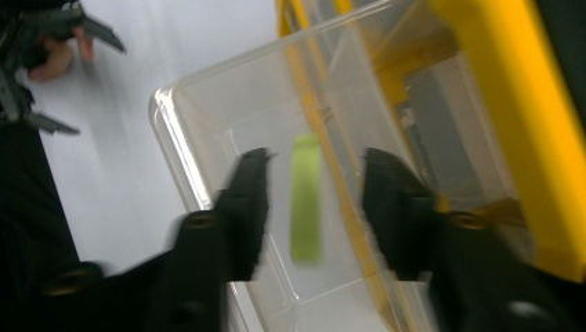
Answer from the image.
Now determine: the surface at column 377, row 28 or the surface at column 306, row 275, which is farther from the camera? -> the surface at column 306, row 275
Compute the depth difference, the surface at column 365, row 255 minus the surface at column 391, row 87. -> ~0.201 meters
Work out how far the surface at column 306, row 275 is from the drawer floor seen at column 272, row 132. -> ~0.192 meters
